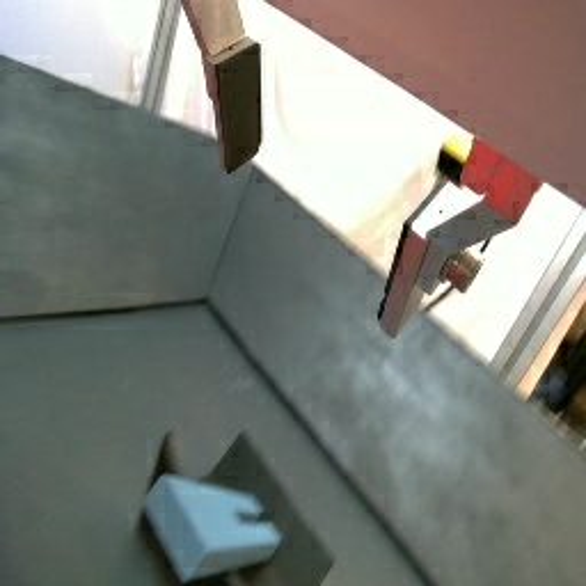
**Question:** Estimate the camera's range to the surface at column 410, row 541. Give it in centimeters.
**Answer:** 38.7

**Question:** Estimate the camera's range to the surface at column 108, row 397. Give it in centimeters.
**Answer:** 35.1

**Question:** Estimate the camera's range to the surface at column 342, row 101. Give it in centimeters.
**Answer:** 64.5

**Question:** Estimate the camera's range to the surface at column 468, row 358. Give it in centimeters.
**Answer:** 46.3

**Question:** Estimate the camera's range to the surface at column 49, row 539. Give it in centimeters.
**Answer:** 24.5

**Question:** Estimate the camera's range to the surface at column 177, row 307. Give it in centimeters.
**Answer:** 51.4

